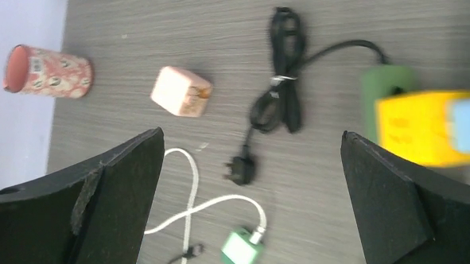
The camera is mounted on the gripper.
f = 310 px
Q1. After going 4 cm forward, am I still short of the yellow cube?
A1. yep

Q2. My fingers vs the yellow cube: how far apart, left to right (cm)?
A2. right 13.6 cm

